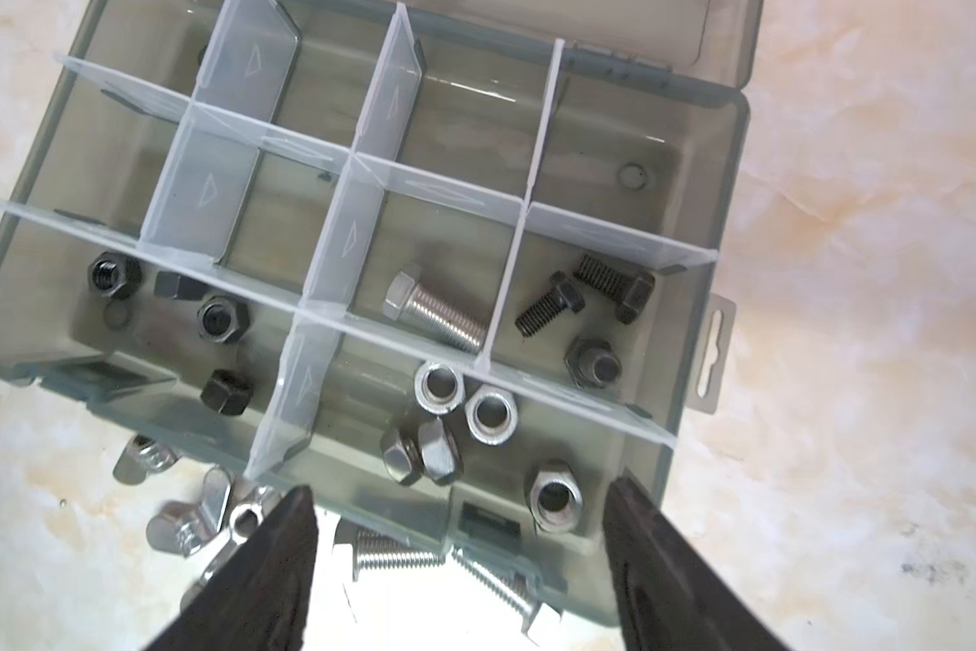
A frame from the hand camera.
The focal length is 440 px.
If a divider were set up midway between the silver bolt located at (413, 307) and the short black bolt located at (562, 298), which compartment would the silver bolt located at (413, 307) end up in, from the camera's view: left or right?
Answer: left
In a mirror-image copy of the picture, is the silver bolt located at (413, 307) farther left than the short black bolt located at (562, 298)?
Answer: no
